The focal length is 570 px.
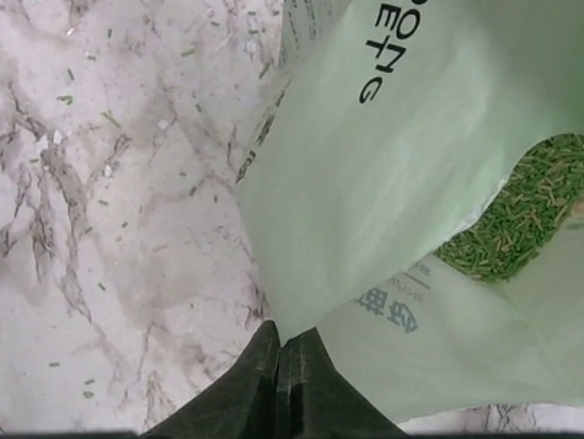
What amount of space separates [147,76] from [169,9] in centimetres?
4.4

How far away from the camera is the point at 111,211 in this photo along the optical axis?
1.213ft

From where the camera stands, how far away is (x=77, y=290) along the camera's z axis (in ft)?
1.207

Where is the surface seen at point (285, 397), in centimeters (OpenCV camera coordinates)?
(-0.1, 2.9, 9.3)

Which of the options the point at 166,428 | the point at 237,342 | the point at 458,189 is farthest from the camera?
the point at 237,342

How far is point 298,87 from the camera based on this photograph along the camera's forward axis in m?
0.157

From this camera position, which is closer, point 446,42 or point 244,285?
point 446,42

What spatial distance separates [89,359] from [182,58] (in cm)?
20.1

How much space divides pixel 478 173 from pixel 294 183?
48mm

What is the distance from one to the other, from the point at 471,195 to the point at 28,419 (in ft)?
1.155

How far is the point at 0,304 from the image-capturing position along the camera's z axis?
1.208 ft

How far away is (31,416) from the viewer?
0.365 m

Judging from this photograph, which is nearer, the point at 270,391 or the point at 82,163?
the point at 270,391

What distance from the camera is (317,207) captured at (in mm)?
136

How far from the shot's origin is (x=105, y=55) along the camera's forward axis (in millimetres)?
374

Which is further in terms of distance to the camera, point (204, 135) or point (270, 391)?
point (204, 135)

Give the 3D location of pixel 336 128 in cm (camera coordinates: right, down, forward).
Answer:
(1.1, -2.2, 14.0)

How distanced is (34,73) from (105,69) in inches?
1.78

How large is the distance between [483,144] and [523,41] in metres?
0.021

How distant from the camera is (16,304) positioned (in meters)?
0.368

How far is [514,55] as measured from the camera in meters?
0.114

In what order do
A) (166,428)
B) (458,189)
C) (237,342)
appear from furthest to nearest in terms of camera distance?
1. (237,342)
2. (458,189)
3. (166,428)

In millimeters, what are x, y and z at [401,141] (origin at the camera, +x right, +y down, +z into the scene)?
(24, -17, 124)
